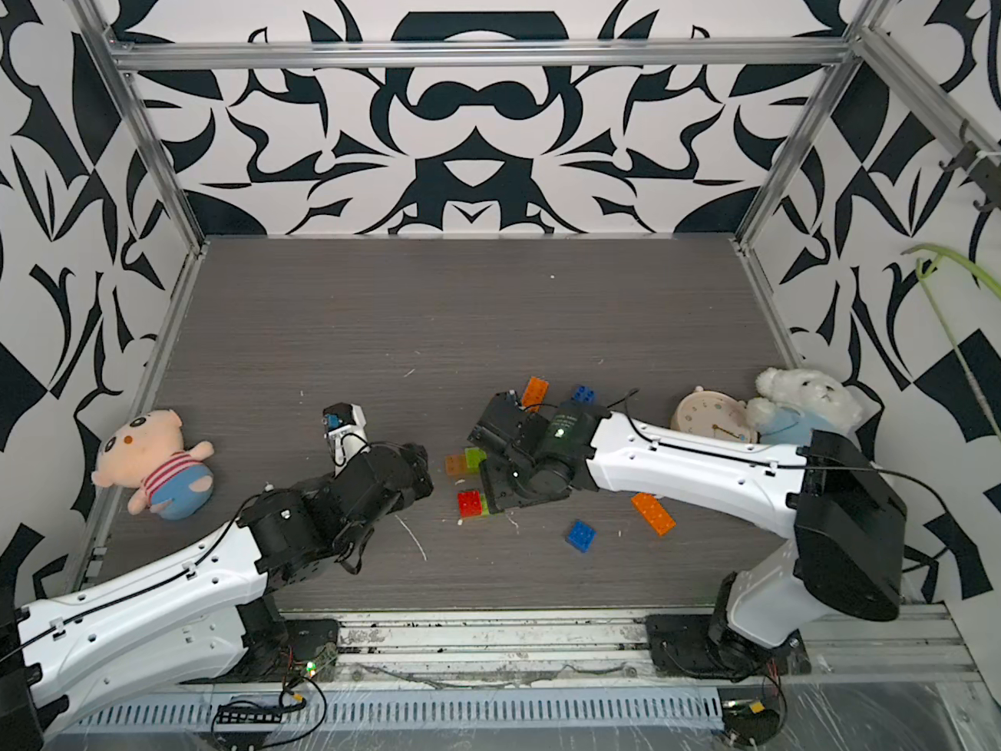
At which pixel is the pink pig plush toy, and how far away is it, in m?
(173, 478), 0.827 m
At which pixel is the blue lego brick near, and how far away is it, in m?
(582, 537), 0.829 m
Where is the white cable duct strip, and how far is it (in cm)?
(668, 703), 72.2 cm
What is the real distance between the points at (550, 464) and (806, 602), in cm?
25.4
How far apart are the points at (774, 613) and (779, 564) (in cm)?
6.3
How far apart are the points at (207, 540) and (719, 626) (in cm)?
56.0
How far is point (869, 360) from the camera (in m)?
0.930
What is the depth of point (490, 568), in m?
0.820
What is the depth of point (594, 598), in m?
0.799
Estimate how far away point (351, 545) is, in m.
0.607
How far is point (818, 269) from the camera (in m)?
1.062
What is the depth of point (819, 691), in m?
0.727
